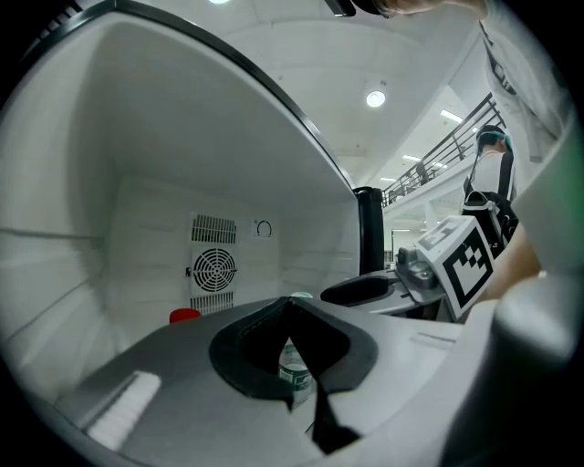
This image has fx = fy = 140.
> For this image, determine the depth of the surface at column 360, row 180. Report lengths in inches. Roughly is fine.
308 inches.
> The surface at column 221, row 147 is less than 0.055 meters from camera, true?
No.
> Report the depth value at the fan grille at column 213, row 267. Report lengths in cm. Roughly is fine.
24 centimeters.
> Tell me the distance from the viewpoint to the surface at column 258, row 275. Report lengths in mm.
320 millimeters.
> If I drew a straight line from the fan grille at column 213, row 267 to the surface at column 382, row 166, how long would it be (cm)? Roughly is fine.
851 centimeters.
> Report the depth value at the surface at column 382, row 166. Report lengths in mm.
6133 millimeters.
